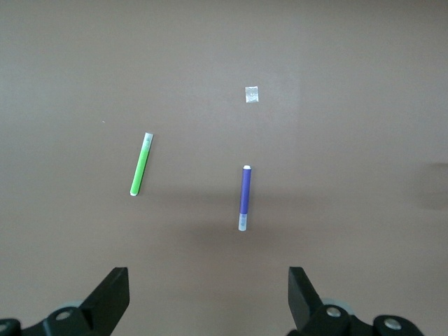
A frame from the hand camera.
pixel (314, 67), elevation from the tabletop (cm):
0
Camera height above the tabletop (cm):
54
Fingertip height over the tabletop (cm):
38
